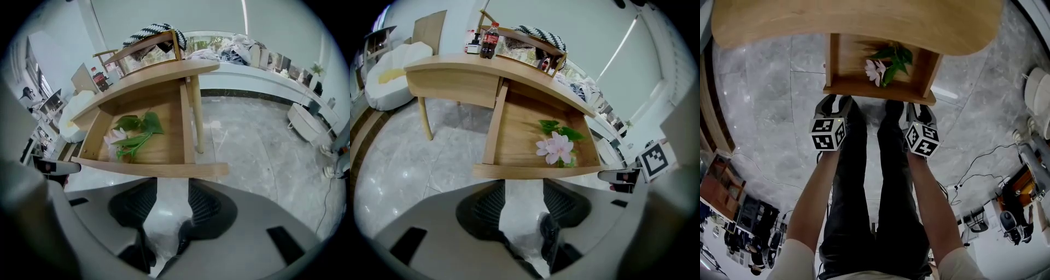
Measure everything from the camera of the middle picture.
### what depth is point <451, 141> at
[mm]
~427 mm

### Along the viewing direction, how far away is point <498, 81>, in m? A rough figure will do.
~0.20 m

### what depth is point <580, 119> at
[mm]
~316 mm

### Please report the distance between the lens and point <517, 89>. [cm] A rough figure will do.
~30 cm

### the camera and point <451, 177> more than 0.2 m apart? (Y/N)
Y

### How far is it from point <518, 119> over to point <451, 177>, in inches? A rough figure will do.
~18 in

